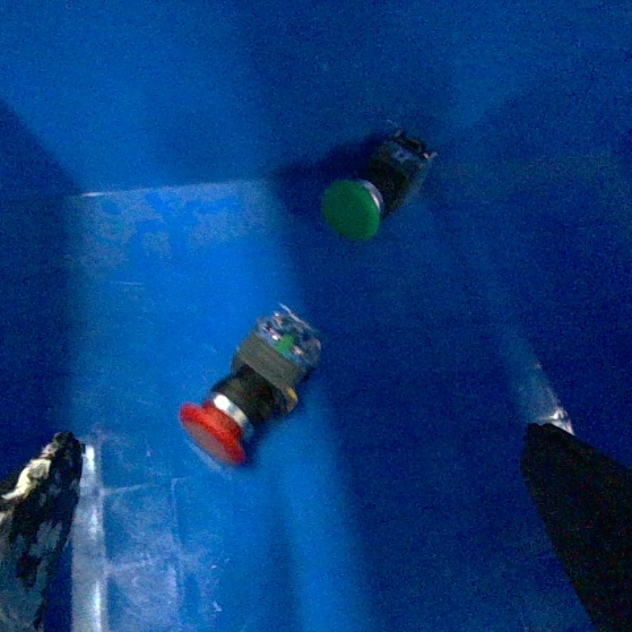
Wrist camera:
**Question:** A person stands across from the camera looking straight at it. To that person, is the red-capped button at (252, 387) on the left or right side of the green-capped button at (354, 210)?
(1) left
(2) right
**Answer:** (2)

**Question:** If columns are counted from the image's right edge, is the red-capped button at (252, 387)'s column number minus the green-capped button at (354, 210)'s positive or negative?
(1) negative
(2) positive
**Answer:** (2)

